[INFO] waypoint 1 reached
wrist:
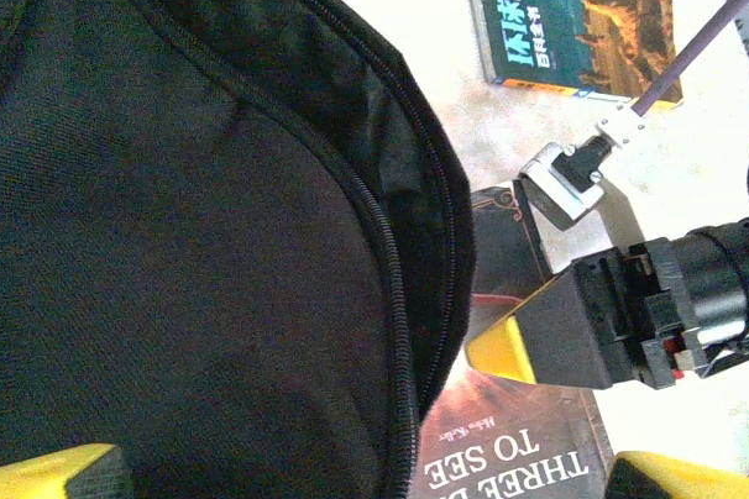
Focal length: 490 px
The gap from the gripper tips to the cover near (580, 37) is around 42.4cm.
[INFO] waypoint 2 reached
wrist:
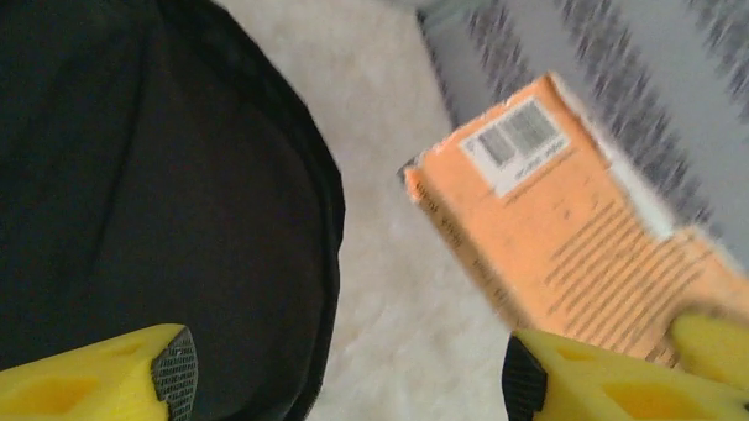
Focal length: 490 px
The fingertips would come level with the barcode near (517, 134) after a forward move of 14.9cm.
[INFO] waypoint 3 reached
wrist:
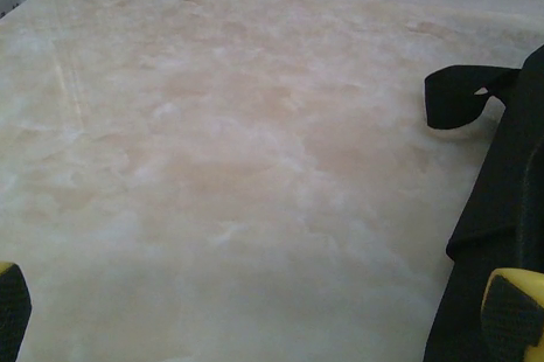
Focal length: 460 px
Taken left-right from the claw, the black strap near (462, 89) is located 12.3cm to the right.
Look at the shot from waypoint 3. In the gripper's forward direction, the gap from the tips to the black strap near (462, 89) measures 18.3cm.
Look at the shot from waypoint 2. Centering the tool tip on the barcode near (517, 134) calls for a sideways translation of 8.0cm to the right.
